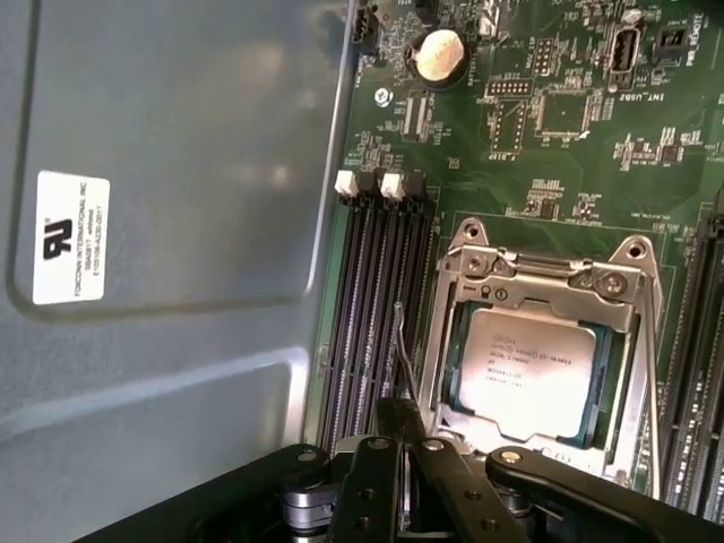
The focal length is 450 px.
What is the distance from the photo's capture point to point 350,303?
0.192 m

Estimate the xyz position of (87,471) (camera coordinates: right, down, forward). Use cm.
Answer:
(-7.5, 5.3, 12.0)

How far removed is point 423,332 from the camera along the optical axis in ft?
0.584

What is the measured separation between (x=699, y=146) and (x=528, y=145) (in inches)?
2.03

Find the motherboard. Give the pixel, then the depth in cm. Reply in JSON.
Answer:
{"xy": [543, 126], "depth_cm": 16.0}

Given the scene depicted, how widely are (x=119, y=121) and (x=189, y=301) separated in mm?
55

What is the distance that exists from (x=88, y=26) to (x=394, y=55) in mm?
120

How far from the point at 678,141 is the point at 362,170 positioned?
11.3 cm

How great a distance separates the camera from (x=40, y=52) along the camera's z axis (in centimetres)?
9.2

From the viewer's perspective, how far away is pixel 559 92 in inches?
6.21

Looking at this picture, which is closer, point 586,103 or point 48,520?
point 48,520

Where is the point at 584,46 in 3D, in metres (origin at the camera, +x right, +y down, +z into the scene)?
(0.077, -0.080, 0.154)

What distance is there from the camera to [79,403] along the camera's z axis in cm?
11.3

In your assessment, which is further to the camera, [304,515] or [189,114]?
[189,114]

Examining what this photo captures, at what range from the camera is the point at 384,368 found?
0.609 feet

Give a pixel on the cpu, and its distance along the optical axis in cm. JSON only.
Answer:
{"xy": [523, 369], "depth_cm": 15.6}

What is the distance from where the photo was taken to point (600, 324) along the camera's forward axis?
14.7 centimetres

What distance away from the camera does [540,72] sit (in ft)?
0.527

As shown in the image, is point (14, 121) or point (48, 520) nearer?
point (14, 121)
